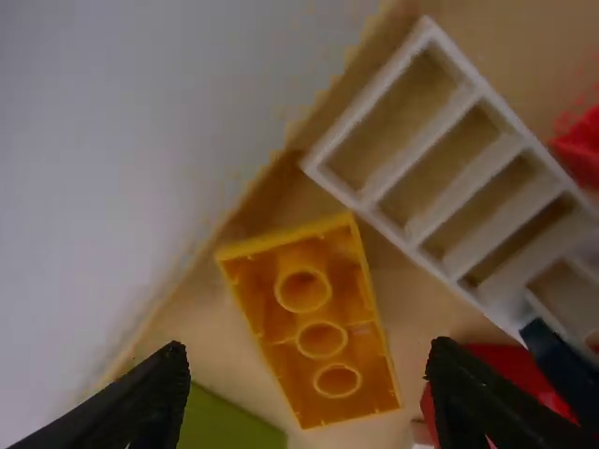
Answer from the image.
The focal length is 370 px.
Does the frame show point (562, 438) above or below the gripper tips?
below
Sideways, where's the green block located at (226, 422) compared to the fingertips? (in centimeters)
left by 3.1
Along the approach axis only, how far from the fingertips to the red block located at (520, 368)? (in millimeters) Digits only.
20
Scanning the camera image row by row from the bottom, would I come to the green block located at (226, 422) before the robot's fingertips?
yes
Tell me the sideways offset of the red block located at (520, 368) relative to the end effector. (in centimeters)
right by 7.3
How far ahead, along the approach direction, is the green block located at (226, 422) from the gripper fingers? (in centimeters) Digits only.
1.9
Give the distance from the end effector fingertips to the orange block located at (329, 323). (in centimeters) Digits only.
1.1
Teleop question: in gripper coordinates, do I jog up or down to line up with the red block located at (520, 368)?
down
